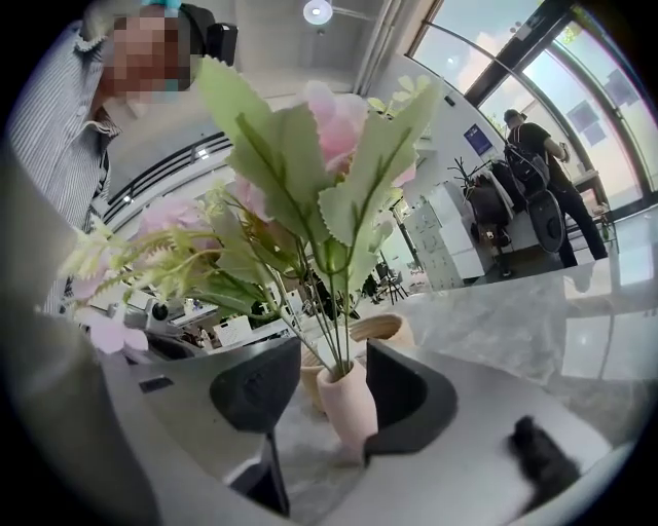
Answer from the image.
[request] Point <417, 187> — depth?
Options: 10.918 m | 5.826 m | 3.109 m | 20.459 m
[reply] 3.109 m
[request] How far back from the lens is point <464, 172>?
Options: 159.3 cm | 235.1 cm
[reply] 159.3 cm
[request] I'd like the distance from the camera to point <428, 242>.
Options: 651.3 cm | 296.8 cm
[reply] 296.8 cm
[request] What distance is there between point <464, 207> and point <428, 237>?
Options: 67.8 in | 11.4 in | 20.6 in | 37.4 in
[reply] 37.4 in
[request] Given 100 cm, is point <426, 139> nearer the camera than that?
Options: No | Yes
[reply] No
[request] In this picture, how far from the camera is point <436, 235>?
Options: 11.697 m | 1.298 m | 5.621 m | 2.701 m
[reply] 2.701 m
